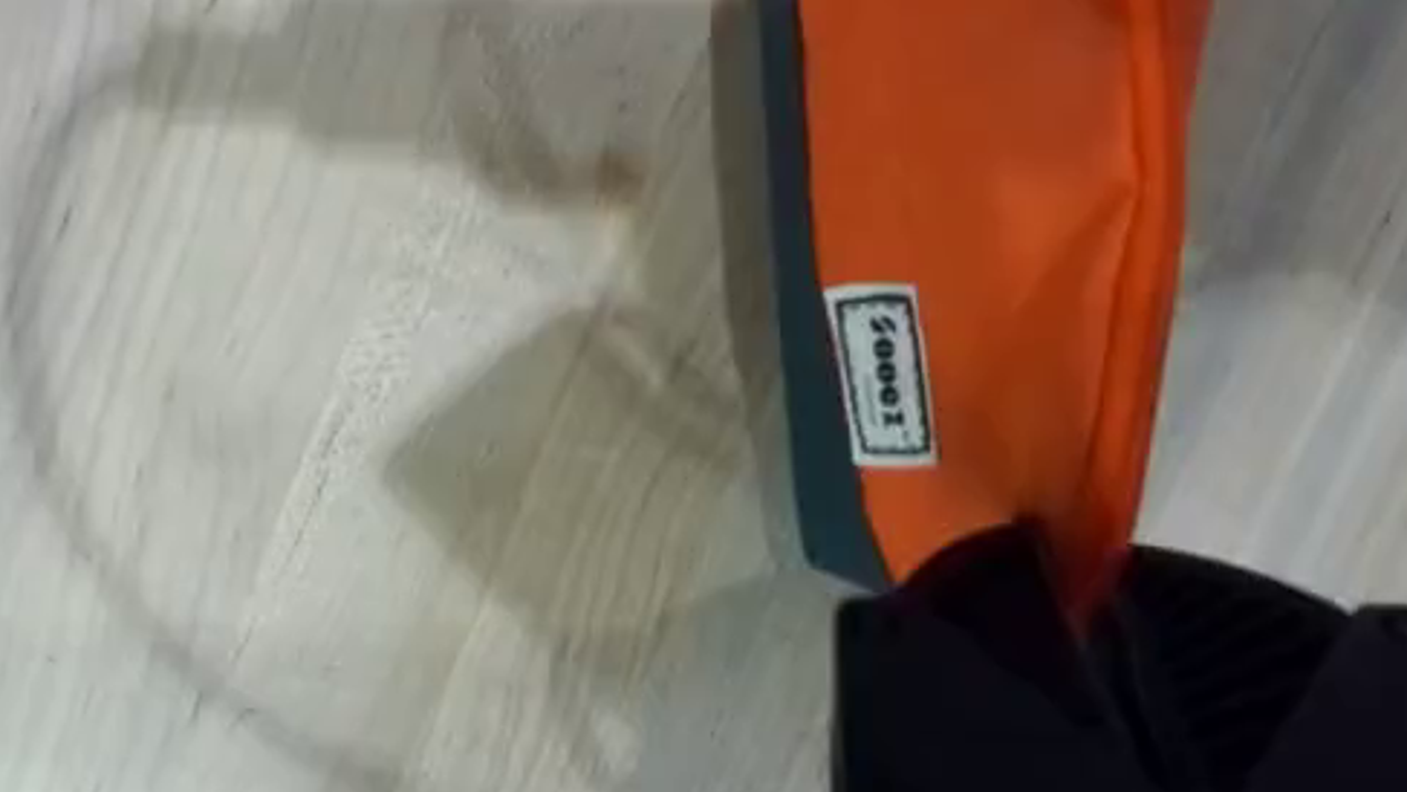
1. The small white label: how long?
I'd guess 1.3 inches.
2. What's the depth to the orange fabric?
Around 5.9 inches.
